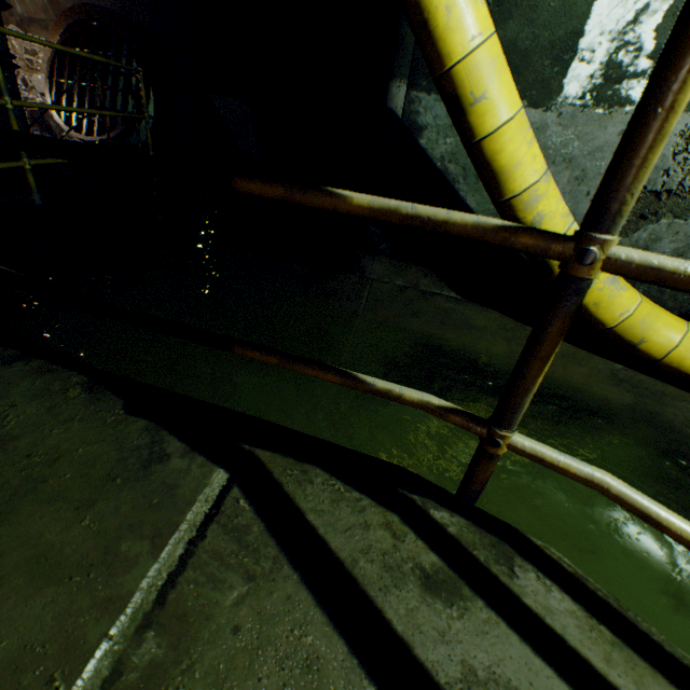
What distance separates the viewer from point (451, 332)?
3.56m

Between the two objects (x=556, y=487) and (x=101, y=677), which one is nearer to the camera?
(x=101, y=677)

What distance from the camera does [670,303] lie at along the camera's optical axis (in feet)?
10.1

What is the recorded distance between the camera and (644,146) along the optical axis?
0.52 m

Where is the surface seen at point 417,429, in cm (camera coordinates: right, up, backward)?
(56, -65, -265)

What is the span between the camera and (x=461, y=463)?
95.2 inches

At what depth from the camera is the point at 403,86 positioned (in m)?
3.20

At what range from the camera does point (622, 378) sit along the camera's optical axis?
3082 mm

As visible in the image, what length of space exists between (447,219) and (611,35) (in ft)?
11.1

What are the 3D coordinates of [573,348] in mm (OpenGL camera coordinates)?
(2204, -36, -3334)

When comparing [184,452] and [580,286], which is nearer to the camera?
[580,286]

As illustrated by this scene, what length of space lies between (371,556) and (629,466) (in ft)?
8.33

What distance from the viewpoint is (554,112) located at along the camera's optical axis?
2.96 meters

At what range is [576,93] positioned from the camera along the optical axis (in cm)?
285

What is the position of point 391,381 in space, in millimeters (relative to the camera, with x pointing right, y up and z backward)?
(410, -316, -3018)

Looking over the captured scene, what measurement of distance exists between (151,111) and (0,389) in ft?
45.0

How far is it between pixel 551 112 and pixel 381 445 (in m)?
3.15

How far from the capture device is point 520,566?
85 cm

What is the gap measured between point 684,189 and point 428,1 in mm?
2494

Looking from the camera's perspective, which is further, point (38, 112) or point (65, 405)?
point (38, 112)

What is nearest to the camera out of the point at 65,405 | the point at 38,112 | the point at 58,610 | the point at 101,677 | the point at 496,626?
the point at 101,677

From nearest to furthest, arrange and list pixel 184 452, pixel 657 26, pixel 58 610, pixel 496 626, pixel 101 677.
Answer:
1. pixel 101 677
2. pixel 58 610
3. pixel 496 626
4. pixel 184 452
5. pixel 657 26

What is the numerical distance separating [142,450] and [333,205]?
856 mm
